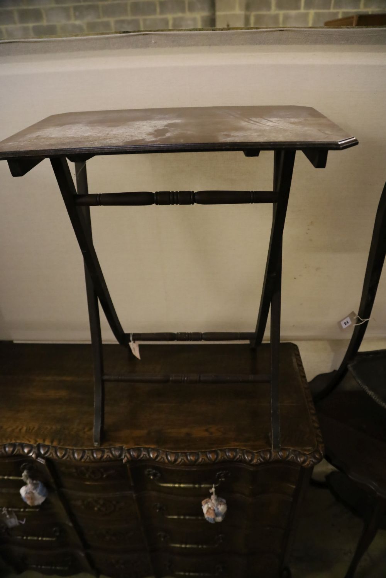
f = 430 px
The distance of the brass drawer handle at (163,484) from the floral ceramic ornament at (214,507) is about 13.3 cm.
The image puts the brass drawer handle at (163,484) at a depth of 104.2 cm.
In this image, the depth of the x-frame table leg at (274,282) is roughly 96.4 cm.
Comparing how far the floral ceramic ornament at (214,507) and the surface at (254,267) are from the camera, the nearer is the floral ceramic ornament at (214,507).
As for the surface at (177,87) and the surface at (126,212), the farther away is the surface at (126,212).
The distance between the camera and the drawer at (217,477) comes out to 101.9 cm.
